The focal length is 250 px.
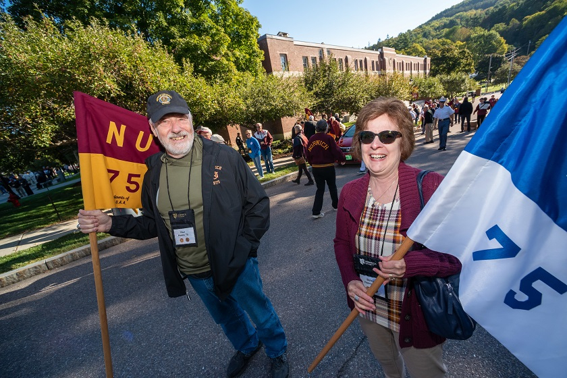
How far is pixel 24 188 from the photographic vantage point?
21594mm

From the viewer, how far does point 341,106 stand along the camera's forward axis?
20203 millimetres

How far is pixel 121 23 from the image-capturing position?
42.0 feet

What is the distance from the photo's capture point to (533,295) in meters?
1.01

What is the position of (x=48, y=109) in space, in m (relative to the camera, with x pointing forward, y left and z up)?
(7.41, 6.92, 2.36)

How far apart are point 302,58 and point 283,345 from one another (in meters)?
35.0

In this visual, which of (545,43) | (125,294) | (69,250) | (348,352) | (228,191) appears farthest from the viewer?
(69,250)

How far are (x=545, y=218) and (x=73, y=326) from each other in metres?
4.77

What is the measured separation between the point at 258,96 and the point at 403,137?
46.8 ft

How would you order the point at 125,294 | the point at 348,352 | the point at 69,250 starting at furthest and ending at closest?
the point at 69,250, the point at 125,294, the point at 348,352

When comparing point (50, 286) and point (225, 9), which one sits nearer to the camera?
point (50, 286)

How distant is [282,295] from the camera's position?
3.27 m

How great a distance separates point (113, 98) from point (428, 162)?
34.9 ft

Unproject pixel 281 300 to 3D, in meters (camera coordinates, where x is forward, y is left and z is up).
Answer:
(3.17, 0.02, -1.41)

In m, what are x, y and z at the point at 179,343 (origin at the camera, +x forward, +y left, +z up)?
(2.77, 1.15, -1.70)

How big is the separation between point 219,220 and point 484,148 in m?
1.60

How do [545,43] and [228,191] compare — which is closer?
[545,43]

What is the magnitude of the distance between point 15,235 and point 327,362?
10.3 m

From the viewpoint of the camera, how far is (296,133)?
25.8 ft

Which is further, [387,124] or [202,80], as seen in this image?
[202,80]

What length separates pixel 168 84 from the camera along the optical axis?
27.7 ft

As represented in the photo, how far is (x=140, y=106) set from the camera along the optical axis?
8.41 metres

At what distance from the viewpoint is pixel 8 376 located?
2.73m
